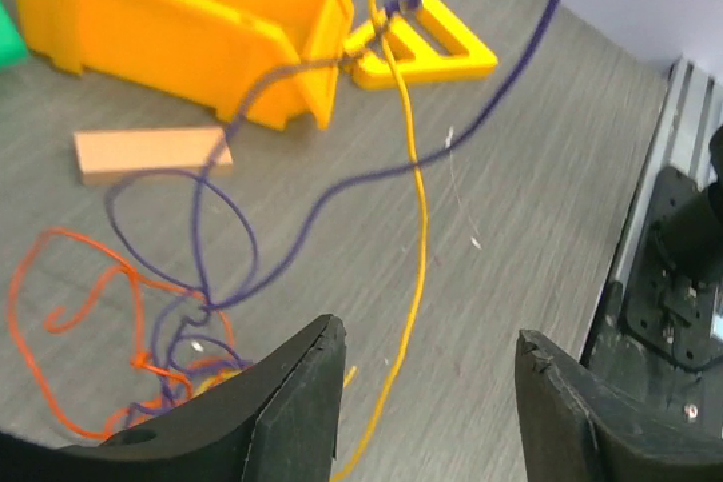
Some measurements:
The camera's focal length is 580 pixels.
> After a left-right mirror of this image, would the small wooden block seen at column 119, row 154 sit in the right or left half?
Right
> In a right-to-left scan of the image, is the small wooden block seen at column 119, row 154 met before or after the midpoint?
After
